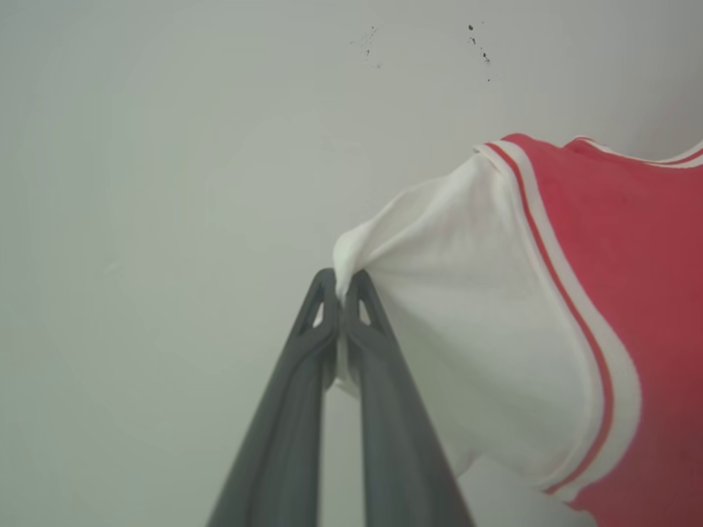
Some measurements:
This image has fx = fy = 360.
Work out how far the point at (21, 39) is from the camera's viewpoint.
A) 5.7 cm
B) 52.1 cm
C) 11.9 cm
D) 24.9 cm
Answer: D
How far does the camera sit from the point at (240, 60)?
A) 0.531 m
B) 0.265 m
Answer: B
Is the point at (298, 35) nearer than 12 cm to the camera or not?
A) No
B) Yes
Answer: A
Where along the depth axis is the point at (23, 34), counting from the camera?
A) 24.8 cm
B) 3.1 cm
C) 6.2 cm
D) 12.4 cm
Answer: A
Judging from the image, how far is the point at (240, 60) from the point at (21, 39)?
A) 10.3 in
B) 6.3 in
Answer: B
